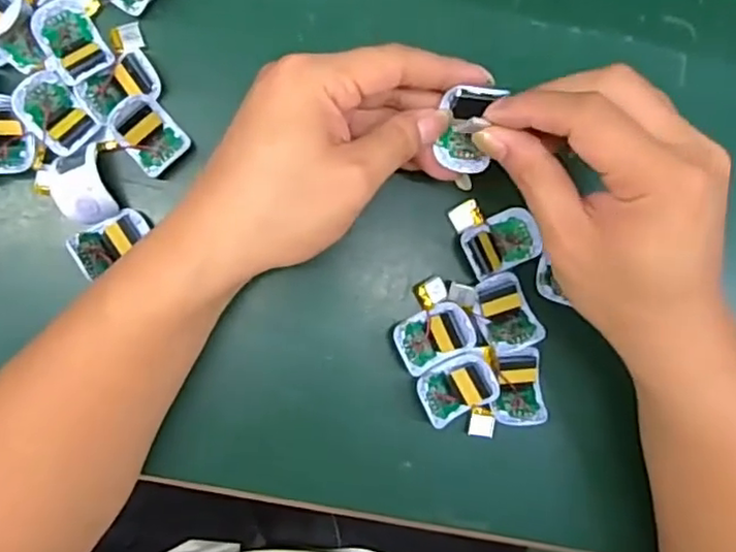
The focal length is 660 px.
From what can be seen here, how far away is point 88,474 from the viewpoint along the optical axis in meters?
0.301

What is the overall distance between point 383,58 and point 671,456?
9.62 inches

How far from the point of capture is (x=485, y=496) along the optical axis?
41.6cm

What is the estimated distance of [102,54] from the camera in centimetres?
34.7

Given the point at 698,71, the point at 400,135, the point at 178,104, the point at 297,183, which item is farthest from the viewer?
the point at 698,71

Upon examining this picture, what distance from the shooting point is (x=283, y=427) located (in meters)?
0.406

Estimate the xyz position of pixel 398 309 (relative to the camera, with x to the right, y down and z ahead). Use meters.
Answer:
(0.019, 0.021, 0.417)

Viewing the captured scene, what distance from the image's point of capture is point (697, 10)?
395 mm

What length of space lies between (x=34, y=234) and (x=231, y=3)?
0.171 metres

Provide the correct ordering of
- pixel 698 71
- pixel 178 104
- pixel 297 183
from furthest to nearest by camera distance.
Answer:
1. pixel 698 71
2. pixel 178 104
3. pixel 297 183

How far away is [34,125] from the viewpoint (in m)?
0.338

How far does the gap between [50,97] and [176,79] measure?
67mm

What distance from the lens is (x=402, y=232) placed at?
41.5 centimetres

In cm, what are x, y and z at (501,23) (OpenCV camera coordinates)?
(7.6, -14.5, 38.3)

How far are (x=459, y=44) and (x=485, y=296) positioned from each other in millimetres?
145

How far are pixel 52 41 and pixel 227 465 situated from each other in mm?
258

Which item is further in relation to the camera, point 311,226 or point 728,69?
point 728,69

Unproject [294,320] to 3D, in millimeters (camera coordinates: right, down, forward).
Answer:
(-46, 28, 409)

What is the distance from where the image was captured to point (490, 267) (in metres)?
0.373

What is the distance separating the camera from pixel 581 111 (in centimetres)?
27.6

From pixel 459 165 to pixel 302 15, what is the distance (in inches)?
5.09

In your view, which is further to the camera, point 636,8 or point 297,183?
point 636,8
